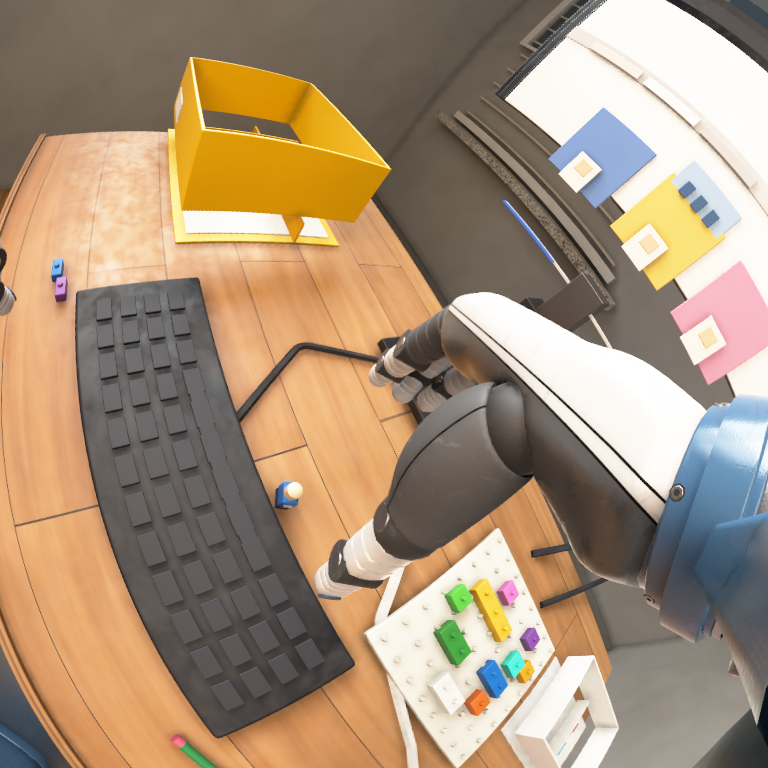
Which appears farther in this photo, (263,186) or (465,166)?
(465,166)

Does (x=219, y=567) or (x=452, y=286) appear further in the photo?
(x=452, y=286)

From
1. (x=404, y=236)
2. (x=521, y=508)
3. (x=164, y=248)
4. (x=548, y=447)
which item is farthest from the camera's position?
(x=404, y=236)

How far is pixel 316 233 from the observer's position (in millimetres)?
656

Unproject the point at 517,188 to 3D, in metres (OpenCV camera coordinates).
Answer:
(0.679, -0.994, 1.459)

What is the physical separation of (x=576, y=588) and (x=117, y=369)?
2.882ft

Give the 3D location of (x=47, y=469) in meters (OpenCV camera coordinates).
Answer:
(-0.366, 0.093, 0.236)

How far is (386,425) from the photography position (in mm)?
530

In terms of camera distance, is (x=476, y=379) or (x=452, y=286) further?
(x=452, y=286)

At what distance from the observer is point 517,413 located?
9.6 cm

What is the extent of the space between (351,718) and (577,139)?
793 mm

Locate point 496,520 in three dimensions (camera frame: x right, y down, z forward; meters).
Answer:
(0.201, 0.244, 0.559)

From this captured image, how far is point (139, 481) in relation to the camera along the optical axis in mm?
279

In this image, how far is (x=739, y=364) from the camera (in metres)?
0.24

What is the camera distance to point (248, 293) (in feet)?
1.65

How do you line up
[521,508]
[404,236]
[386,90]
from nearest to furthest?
[521,508], [386,90], [404,236]

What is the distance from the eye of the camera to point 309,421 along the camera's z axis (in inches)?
18.10

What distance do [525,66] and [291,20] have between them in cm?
156.7

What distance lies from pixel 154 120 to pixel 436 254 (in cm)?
188.0

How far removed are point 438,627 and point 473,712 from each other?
0.534 feet

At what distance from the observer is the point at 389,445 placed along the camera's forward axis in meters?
0.51

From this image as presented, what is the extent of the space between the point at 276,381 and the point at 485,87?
2.22 metres

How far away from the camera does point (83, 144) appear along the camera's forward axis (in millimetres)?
419
